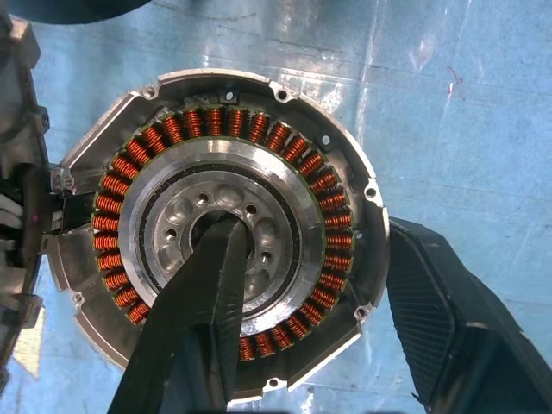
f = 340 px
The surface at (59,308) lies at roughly 12.8 cm from the camera.
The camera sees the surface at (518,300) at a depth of 13.9 cm.
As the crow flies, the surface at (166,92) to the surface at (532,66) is 13.2 cm.
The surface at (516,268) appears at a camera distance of 13.7 cm.
